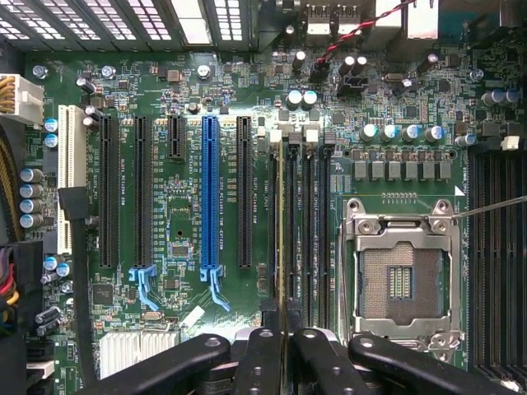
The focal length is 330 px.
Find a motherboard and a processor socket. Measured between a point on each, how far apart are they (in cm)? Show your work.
Motherboard: at (248, 181), depth ≈ 19.3 cm
Processor socket: at (405, 259), depth ≈ 19.8 cm
Difference across the image ≈ 10.7 cm
Depth difference = 19.8 − 19.3 = 0.5 cm
Total distance = √(difference across the image² + depth difference²) = √(10.7² + 0.5²) = 10.7 cm
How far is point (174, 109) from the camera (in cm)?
19.9
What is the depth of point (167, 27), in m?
0.173
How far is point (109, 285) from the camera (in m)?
0.197
